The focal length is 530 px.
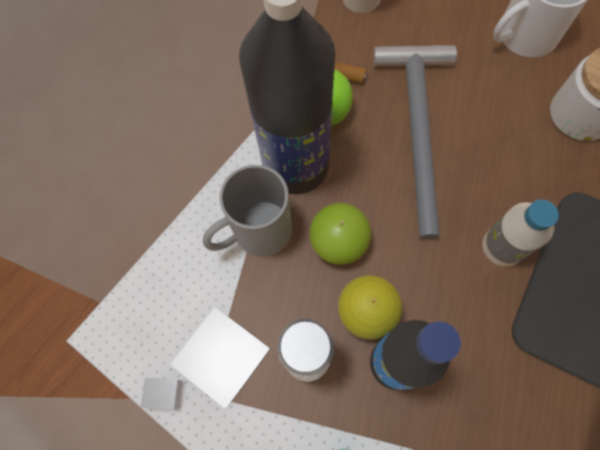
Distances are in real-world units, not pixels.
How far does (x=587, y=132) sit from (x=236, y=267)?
18.88 inches

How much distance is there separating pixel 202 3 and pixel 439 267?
622 millimetres

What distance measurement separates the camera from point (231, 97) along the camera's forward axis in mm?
1217

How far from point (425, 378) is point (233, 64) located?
34.20 inches

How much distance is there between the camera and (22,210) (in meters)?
0.86

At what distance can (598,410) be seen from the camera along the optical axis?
1.942 feet

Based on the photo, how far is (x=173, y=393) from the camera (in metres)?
0.59

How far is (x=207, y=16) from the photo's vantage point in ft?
3.14

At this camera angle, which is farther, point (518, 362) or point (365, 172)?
point (365, 172)

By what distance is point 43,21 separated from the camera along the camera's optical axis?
2.220ft

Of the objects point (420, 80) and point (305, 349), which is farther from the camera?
point (420, 80)

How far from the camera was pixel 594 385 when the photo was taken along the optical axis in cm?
59.6

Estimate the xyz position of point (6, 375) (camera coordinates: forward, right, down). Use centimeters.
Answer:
(139.6, -78.0, 39.9)

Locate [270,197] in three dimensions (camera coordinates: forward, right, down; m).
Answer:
(0.656, -0.037, -0.034)

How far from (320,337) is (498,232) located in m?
0.25

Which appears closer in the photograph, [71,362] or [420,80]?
[420,80]

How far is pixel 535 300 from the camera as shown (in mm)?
623
